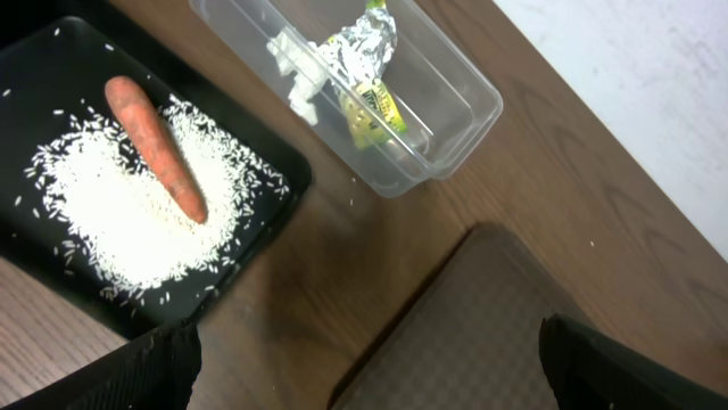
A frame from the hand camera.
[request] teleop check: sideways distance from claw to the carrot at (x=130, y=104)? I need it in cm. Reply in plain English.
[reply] Something like 19 cm left.
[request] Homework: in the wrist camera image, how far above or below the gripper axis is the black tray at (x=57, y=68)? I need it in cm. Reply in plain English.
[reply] Estimate: 4 cm up.
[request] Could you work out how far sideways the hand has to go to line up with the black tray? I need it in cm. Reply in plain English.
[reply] It's 26 cm left.
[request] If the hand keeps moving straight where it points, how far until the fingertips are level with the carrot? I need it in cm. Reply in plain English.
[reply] 22 cm in the pointing direction.
